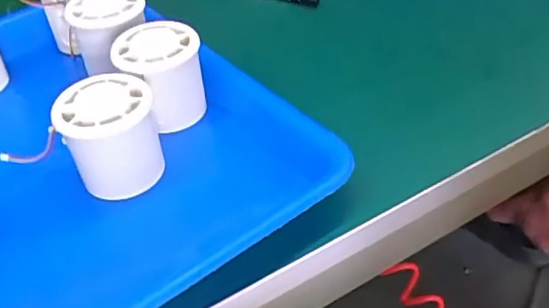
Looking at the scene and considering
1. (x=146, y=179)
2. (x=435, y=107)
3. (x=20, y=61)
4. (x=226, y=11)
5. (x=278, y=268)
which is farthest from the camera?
(x=435, y=107)

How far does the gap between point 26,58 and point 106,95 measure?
0.588 ft

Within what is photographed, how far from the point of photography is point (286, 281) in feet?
1.071

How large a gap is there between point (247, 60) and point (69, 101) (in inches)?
11.56

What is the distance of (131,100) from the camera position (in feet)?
1.150

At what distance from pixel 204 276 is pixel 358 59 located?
0.387 m

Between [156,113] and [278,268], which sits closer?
[278,268]

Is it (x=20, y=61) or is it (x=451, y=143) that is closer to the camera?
(x=20, y=61)

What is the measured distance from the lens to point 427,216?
0.369m

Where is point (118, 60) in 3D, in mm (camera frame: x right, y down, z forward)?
(-100, -60, 387)

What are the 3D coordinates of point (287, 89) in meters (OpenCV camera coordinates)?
(0.014, -0.069, 0.639)

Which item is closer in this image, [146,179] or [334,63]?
[146,179]

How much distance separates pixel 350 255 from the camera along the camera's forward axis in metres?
0.344

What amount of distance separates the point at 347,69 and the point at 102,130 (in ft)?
1.130

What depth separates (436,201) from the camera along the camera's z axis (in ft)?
1.195

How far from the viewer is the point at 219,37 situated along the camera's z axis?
60.2 centimetres

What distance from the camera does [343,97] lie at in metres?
0.634

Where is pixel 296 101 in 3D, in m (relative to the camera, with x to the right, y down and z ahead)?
(0.024, -0.057, 0.645)

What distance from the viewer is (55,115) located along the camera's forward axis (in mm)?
345

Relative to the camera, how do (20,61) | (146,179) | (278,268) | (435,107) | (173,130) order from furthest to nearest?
(435,107) > (20,61) > (173,130) > (146,179) > (278,268)

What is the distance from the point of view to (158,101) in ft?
1.280

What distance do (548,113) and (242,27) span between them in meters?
0.334

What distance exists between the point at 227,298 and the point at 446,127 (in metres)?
0.417
